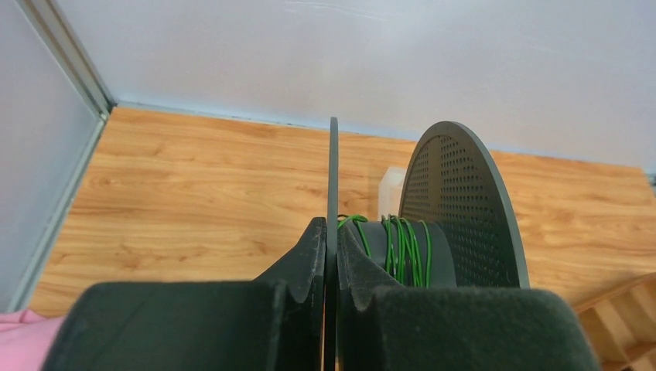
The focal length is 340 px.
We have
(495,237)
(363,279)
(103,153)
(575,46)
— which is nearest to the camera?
(363,279)

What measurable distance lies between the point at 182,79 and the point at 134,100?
0.400 ft

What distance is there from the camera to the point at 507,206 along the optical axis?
0.124 metres

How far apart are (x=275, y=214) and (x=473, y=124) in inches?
16.14

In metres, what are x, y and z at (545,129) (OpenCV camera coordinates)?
(0.413, -0.116, 0.645)

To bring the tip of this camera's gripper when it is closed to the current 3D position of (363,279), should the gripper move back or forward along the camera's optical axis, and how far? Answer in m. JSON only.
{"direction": "back", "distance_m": 0.065}

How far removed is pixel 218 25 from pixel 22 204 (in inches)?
14.68

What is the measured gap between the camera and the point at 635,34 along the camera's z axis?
46.5cm

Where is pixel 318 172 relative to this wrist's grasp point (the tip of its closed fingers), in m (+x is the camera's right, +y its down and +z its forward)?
(-0.027, -0.047, 0.450)

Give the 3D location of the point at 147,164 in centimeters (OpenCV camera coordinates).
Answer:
(-31.0, -4.1, 55.1)

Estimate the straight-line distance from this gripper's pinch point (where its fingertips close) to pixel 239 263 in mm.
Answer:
389

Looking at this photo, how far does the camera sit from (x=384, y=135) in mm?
664

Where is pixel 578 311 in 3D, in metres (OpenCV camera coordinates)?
(0.374, 0.187, 0.505)

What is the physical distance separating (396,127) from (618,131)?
0.432 metres

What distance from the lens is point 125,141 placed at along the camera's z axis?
56.4cm

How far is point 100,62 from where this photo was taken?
538 mm

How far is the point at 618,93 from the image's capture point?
560 mm

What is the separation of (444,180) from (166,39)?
1.622 ft

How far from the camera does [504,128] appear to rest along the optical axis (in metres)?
0.645

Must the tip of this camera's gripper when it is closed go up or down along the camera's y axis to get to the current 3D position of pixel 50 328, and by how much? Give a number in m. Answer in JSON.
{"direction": "down", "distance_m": 0.147}

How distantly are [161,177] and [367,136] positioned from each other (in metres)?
0.377

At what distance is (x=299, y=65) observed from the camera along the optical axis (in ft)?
1.742

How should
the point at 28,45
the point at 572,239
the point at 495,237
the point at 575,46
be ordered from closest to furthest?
the point at 495,237 → the point at 28,45 → the point at 575,46 → the point at 572,239

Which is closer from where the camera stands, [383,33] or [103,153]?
[383,33]

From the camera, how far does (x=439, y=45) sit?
0.491 metres

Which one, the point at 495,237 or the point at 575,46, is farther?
the point at 575,46

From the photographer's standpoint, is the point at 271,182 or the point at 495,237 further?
the point at 271,182
